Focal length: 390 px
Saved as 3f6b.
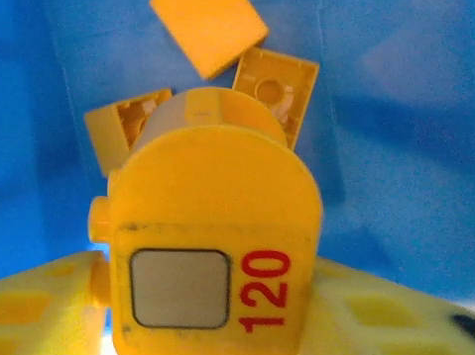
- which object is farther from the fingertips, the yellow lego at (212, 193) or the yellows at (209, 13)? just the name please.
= yellows
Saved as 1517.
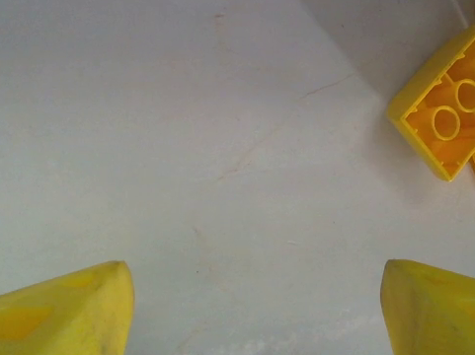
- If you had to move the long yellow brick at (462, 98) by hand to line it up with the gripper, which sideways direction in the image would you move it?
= left
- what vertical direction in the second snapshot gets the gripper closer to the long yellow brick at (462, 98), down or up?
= up
